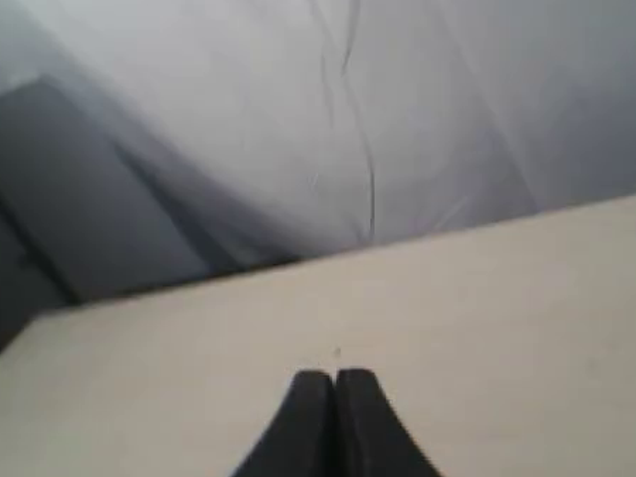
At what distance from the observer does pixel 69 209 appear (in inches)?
48.88

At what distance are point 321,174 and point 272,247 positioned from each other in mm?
202

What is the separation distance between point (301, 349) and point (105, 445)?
241 millimetres

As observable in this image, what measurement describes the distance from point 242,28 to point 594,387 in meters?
0.582

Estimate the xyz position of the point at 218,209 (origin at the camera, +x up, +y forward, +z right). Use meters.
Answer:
(0.046, 1.120, -0.159)

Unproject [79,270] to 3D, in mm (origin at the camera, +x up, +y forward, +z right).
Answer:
(-60, 1339, -450)

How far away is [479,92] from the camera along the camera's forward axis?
2.658ft

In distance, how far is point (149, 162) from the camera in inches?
43.45

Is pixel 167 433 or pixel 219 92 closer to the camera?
pixel 167 433

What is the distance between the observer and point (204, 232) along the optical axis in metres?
1.175

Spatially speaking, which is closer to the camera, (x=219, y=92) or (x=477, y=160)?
(x=477, y=160)

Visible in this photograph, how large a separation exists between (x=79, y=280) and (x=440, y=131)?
81.0 centimetres

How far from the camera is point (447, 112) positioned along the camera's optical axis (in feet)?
2.759

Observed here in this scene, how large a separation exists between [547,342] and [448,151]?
0.367 meters

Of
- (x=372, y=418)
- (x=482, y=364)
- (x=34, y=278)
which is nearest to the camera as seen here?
(x=372, y=418)

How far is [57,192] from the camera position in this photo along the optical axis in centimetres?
122.4

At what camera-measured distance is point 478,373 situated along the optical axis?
1.895 feet

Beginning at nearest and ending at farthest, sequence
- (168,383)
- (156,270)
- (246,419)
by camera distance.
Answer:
(246,419) → (168,383) → (156,270)

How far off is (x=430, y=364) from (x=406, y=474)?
547 millimetres

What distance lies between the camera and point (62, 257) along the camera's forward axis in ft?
4.349

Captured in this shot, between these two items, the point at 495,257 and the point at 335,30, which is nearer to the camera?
the point at 495,257

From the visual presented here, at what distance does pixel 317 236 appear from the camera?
3.491ft

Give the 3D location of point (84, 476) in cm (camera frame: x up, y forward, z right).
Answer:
(-24.8, 74.0, -24.3)
